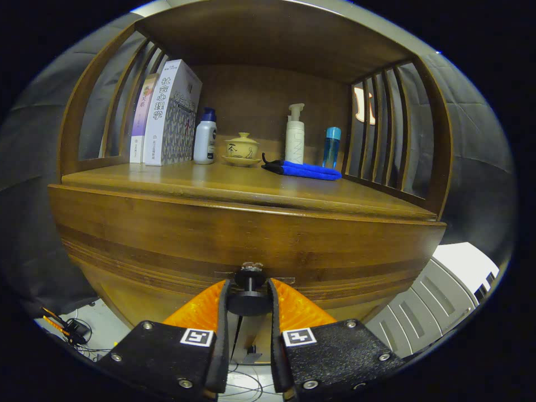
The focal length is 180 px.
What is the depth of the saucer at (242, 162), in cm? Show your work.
Real size: about 6.7 cm
Opposite edges: (226, 160), (258, 163)
Size in the image = sqrt((258 - 226)^2 + (163 - 160)^2) = 32 px
Distance = focal length * real size / size in the image = 180 * 6.7 / 32 = 37.7 cm
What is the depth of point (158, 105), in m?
0.237
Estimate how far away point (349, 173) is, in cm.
45.3
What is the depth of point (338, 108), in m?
0.413
